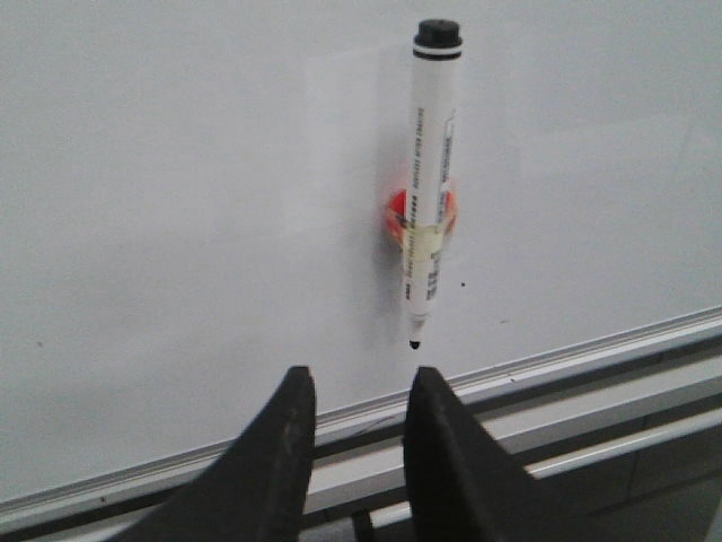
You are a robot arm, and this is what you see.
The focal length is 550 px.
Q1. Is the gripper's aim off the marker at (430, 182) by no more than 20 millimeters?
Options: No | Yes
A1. No

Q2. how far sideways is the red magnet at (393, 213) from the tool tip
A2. 14 millimeters right.

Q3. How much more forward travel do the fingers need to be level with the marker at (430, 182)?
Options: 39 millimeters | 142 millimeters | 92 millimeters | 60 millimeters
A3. 92 millimeters

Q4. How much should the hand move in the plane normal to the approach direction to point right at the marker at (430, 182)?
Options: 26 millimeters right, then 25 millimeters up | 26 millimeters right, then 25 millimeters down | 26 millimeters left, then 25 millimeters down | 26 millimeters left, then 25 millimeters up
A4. 26 millimeters right, then 25 millimeters up

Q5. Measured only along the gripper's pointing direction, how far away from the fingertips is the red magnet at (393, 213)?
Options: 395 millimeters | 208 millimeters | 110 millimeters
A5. 110 millimeters

